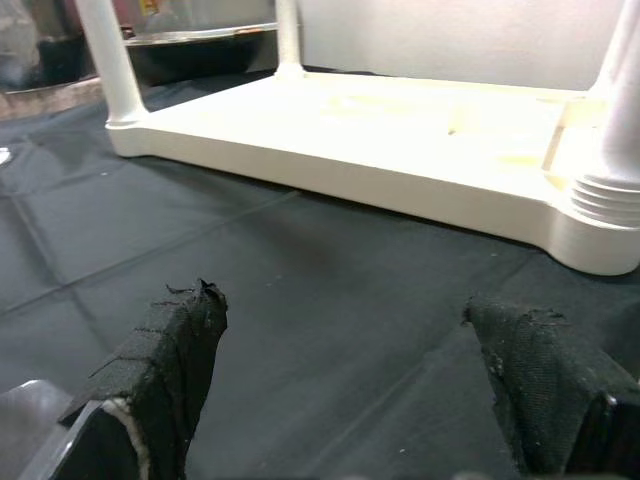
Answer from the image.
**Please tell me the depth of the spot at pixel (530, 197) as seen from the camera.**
About 266mm

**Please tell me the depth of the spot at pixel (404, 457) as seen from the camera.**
About 154mm

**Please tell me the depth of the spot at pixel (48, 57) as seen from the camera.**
About 881mm

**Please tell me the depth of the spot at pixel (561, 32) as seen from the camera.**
About 605mm

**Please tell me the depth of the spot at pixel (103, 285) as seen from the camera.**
About 260mm

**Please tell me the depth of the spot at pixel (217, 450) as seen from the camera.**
About 162mm

